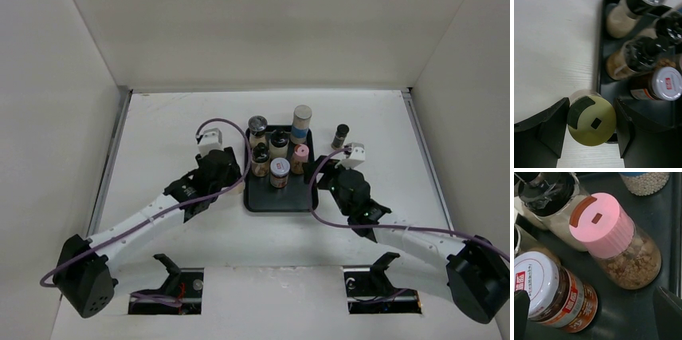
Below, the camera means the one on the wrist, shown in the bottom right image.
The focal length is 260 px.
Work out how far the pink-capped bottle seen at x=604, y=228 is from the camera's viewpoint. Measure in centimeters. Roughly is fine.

roughly 21 cm

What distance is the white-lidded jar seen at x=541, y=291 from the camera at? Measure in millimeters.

roughly 223 mm

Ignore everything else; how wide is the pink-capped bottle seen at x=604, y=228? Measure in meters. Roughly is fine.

roughly 0.05 m

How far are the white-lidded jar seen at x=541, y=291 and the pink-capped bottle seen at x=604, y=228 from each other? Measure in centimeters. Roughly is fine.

roughly 8 cm

